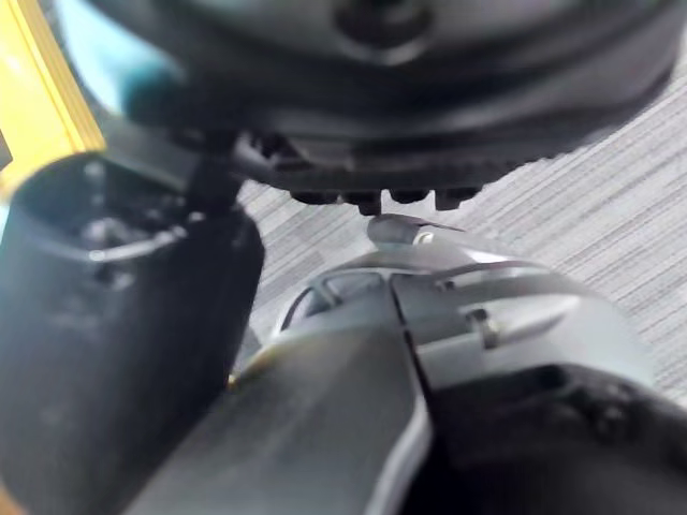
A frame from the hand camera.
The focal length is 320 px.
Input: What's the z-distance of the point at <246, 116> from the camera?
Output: 4.9 cm.
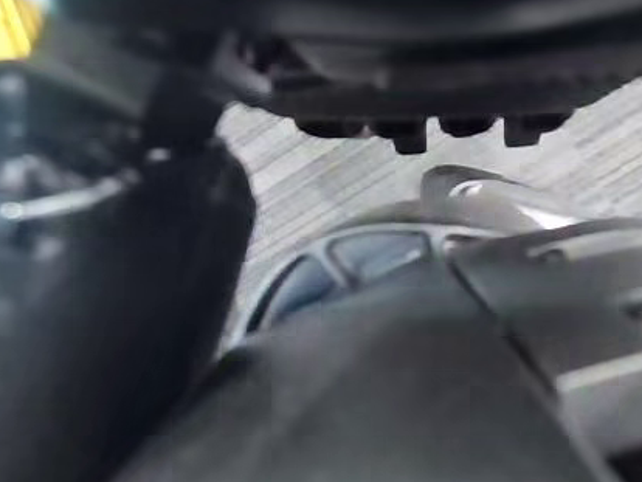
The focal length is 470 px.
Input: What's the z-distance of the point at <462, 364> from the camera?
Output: 6.5 cm.
